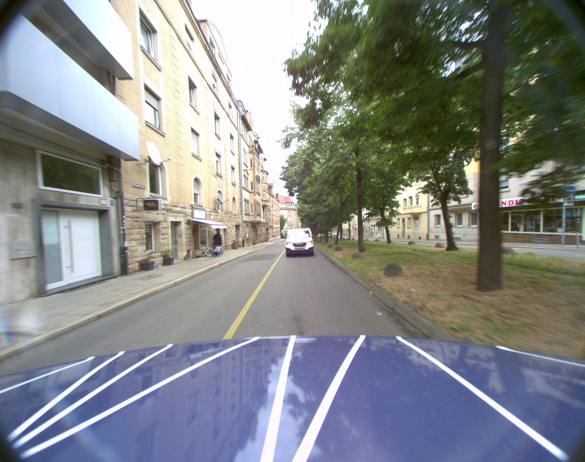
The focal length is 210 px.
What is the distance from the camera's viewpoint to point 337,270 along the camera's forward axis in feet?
28.2

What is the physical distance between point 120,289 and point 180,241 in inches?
230

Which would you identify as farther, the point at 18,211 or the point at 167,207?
the point at 167,207

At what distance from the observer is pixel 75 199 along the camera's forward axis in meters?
6.19

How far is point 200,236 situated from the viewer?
1503cm

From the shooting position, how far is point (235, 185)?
22207 mm

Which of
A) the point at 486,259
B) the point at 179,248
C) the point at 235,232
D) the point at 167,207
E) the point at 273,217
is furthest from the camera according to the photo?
the point at 273,217

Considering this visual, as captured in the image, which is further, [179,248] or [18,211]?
[179,248]

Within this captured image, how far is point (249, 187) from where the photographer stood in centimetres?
2769

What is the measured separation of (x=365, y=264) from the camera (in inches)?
319

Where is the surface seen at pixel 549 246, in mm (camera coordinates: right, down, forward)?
(17670, 880, 14170)

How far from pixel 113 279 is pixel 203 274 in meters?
2.97

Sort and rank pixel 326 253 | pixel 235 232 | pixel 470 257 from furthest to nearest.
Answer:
1. pixel 235 232
2. pixel 326 253
3. pixel 470 257

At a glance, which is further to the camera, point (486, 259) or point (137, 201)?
point (137, 201)

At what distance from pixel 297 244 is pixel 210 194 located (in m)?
8.41

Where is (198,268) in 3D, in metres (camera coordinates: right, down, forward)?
(-4.67, 1.72, 10.03)

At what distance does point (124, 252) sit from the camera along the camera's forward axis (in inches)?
303

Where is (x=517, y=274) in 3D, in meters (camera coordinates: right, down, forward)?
(6.10, 1.12, 5.60)

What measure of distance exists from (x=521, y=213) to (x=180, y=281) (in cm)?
902

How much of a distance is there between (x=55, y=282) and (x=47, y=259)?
2.36 ft

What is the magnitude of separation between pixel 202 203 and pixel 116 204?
7241 mm

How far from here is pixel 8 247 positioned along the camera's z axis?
470 cm

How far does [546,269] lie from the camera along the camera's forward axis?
20.1ft
